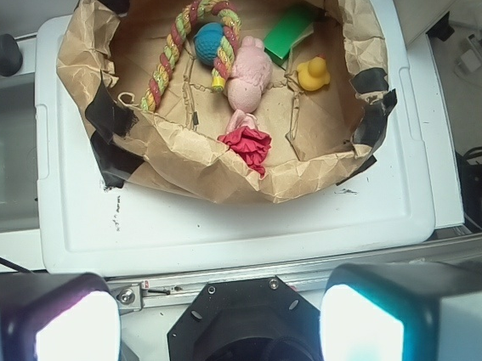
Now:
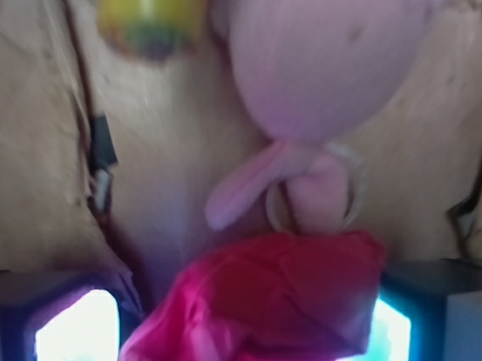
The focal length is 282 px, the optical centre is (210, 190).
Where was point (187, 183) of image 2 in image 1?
[216, 127]
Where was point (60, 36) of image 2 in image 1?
[188, 93]
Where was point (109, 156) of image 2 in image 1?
[197, 121]
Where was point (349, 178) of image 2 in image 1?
[254, 122]
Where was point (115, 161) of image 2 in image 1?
[198, 122]
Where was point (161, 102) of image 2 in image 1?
[210, 108]
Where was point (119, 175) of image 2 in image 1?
[199, 125]
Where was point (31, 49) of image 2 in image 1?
[180, 96]
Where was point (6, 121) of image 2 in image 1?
[170, 111]
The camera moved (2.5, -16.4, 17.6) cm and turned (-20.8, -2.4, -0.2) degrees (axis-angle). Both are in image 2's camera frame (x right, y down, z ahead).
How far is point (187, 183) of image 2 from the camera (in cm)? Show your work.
In image 1: (216, 127)
Lens distortion: small
Without the rotation = (216, 127) rotated by (20.8, 2.4, 0.2) degrees = (230, 4)
Disparity in y = 4 − 183 = -179 px
Pixels from centre = 4 − 190 = -186 px
Depth = (focal length × move down − pixels from centre × move ahead) / disparity = (282 × (-16.4) − (-186) × 17.6) / (-179) = (-4624.8 − (-3273.6)) / (-179) = -1351.2 / (-179) = 7.5 cm
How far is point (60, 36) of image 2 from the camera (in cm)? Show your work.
In image 1: (188, 93)
Lens distortion: too large to triangulate
Estimated depth ≈ 6.4 cm
